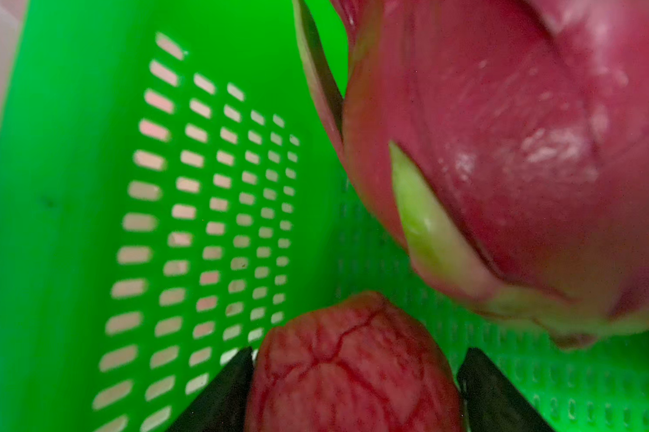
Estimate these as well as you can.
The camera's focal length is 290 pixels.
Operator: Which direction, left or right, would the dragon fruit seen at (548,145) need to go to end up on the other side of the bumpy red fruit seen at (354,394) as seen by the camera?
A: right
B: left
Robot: B
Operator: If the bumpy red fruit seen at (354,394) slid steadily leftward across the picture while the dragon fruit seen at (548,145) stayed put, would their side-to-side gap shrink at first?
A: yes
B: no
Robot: B
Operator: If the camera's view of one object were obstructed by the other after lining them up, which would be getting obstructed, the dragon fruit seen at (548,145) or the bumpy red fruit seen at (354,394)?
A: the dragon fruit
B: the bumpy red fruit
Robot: B
